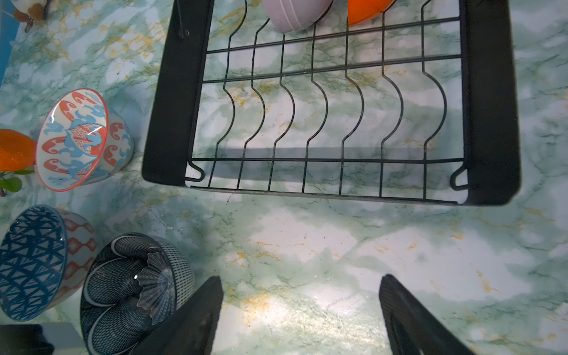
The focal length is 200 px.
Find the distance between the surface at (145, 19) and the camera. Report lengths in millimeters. 326 millimeters.
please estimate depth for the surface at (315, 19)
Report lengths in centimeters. 19.8 centimeters.
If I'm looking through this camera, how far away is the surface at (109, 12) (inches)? 13.7 inches.
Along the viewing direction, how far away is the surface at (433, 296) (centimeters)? 17.8 centimeters.
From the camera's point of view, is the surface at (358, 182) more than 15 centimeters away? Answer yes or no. Yes.
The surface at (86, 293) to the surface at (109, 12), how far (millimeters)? 423 millimeters.
